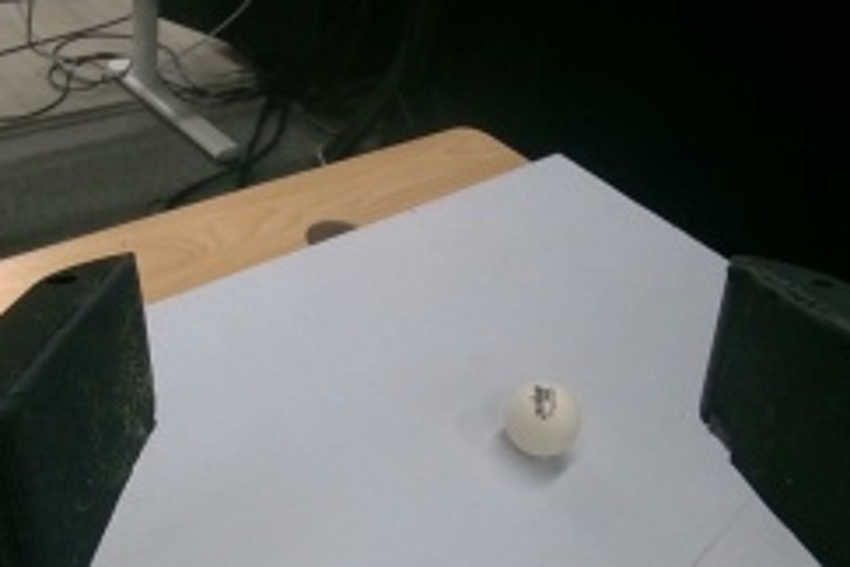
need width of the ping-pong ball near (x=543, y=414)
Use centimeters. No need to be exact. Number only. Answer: 4
